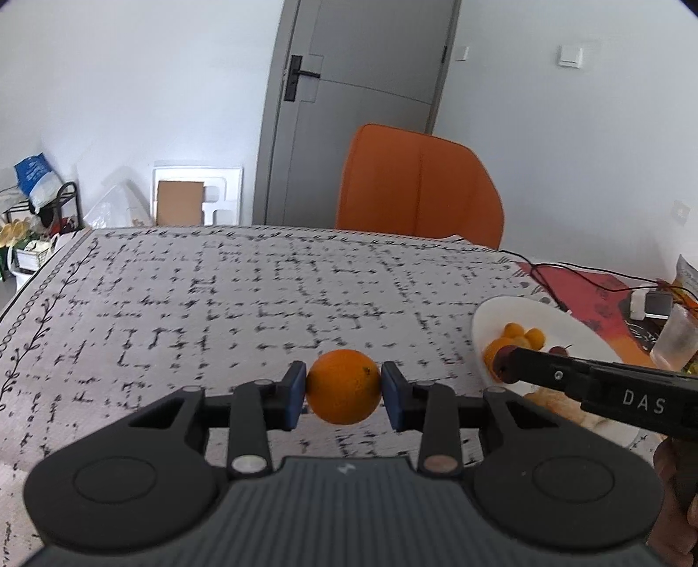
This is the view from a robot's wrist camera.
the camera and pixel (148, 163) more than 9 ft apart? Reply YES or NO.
NO.

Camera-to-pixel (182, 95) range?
About 4.0 ft.

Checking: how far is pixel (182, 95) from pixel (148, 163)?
About 1.2 ft.

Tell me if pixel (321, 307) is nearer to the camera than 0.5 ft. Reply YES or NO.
NO.

